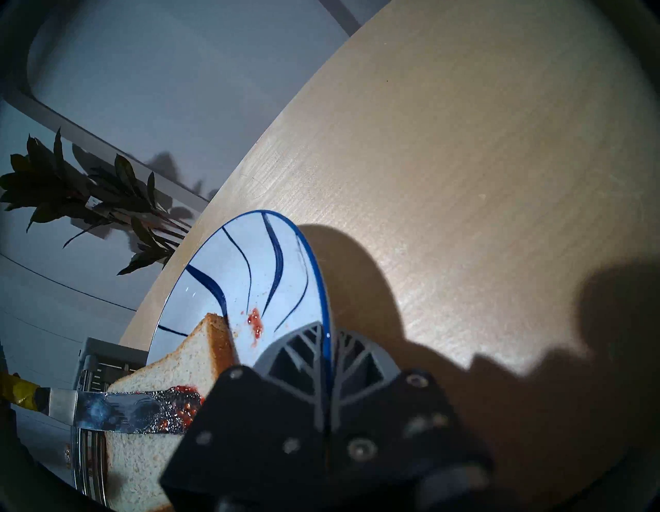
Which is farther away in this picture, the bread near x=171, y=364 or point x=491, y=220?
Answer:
The bread near x=171, y=364.
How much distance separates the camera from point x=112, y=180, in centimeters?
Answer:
~115.0 cm.
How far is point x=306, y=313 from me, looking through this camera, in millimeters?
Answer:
~128 mm.
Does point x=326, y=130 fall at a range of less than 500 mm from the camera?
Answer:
Yes.
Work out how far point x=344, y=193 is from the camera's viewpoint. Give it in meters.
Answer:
~0.165 m.
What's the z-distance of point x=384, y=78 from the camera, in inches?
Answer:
~7.4 in.
